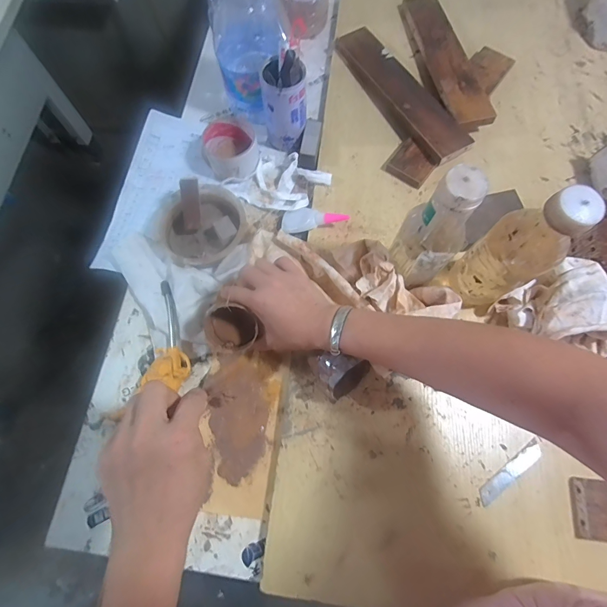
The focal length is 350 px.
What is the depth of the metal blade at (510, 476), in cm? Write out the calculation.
Edges: (480, 501), (540, 445)
Physical size ≈ 9.7 cm
Apparent size = √((540 - 480)² + (501 - 445)²) = 82 px
Distance from the camera = focal length · physical size / apparent size = 350 · 9.7 / 82 = 41.4 cm
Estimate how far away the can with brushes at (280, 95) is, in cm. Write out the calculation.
Edges: (287, 48), (289, 153)
Physical size ≈ 15.3 cm
Apparent size = √((289 - 287)² + (153 - 48)²) = 105 px
Distance from the camera = focal length · physical size / apparent size = 350 · 15.3 / 105 = 51.0 cm
